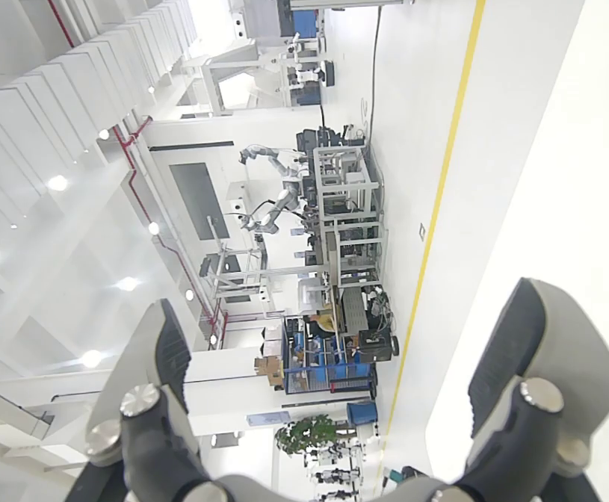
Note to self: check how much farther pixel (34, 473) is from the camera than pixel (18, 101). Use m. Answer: About 1.17 metres further away.
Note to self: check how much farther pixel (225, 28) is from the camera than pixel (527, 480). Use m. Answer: About 6.64 metres further away.
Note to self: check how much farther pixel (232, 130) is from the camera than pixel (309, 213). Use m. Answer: About 2.25 metres further away.
